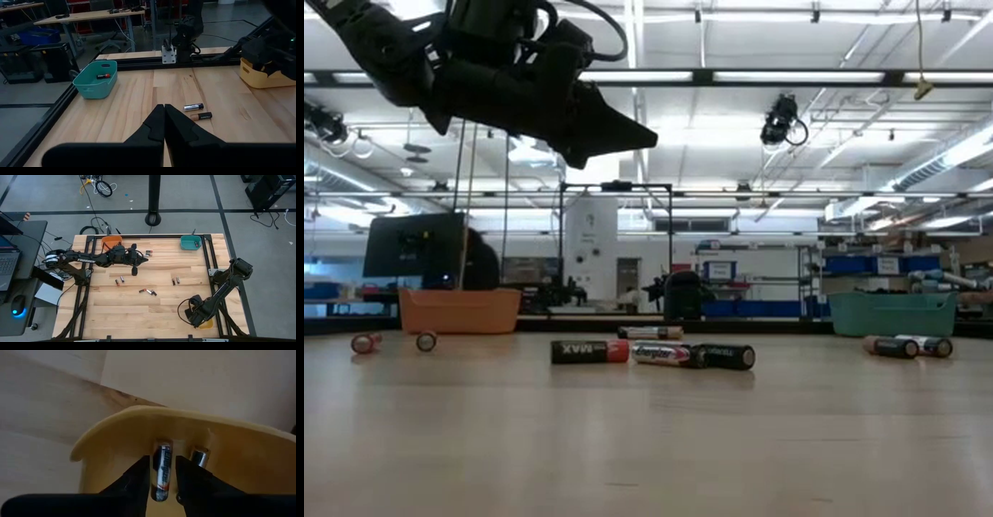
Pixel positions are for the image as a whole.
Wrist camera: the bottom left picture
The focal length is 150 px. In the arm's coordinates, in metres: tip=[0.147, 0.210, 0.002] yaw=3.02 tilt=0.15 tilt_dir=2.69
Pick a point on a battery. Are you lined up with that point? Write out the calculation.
Battery: at (163, 444)
Spot straight below the gripper: (163, 459)
Error right in the picture ≈ -0.003 m
Error up in the picture ≈ 0.015 m
Picture right, in the arm's axes = (cos(yaw), sin(yaw)) = (cos(3.02), sin(3.02)) = (-0.993, 0.121)
Picture up, in the arm's axes = (-sin(yaw), cos(yaw)) = (-0.121, -0.993)
Move = error right × picture right + error up × picture up = -0.003 × (-0.993, 0.121) + 0.015 × (-0.121, -0.993) = (0.001, -0.015) m
New position = tip + move = (0.147, 0.210) + (0.001, -0.015) = (0.148, 0.195) m
Length of the move = √(0.001² + (-0.015)²) = 0.015 m
Lined up (within 0.02 m)? 0.015 < 0.02, so yes
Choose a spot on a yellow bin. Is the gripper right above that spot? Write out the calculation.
Yellow bin: at (139, 429)
Spot straight below the gripper: (163, 459)
Error right in the picture ≈ -0.017 m
Error up in the picture ≈ 0.021 m
Picture right, in the arm's axes = (cos(yaw), sin(yaw)) = (cos(3.02), sin(3.02)) = (-0.993, 0.121)
Picture up, in the arm's axes = (-sin(yaw), cos(yaw)) = (-0.121, -0.993)
Move = error right × picture right + error up × picture up = -0.017 × (-0.993, 0.121) + 0.021 × (-0.121, -0.993) = (0.014, -0.023) m
New position = tip + move = (0.147, 0.210) + (0.014, -0.023) = (0.161, 0.187) m
Length of the move = √(0.014² + (-0.023)²) = 0.027 m
Lined up (within 0.02 m)? 0.027 ≥ 0.02, so no
